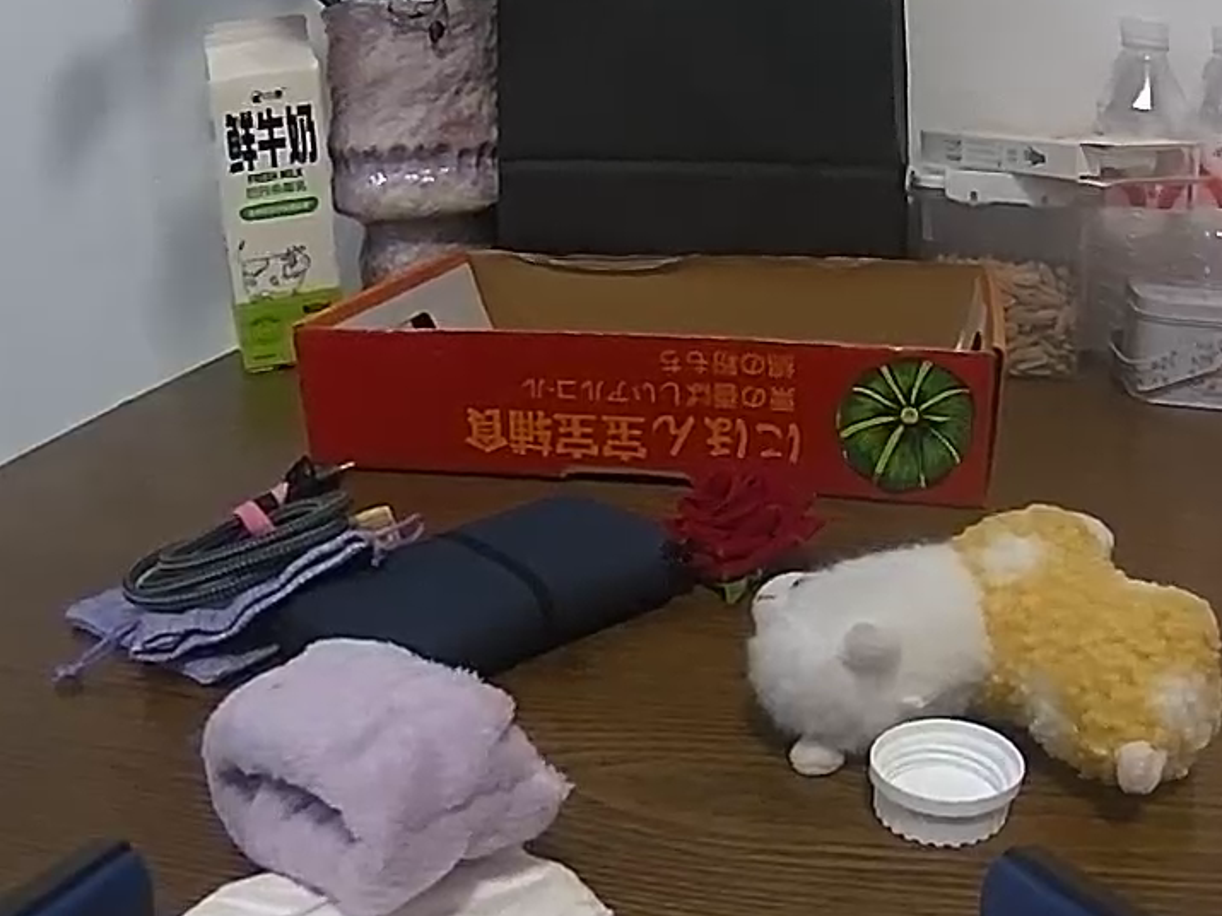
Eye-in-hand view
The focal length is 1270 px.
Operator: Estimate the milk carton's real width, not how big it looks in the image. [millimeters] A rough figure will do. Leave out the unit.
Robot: 69
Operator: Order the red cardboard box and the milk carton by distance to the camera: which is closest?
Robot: red cardboard box
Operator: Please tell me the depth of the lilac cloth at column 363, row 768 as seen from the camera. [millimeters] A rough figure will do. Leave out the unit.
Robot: 264
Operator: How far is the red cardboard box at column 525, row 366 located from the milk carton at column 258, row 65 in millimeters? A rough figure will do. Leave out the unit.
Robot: 356
